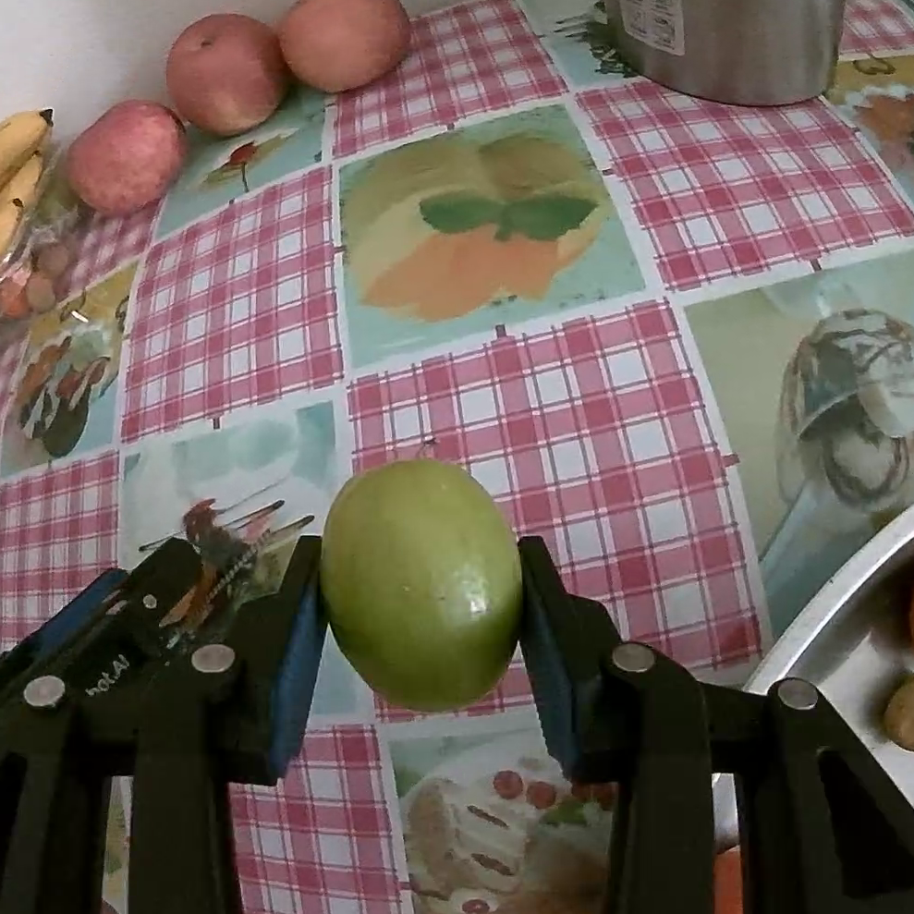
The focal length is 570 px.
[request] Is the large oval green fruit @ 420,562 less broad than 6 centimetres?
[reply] yep
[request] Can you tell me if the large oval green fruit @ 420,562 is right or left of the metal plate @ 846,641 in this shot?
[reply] left
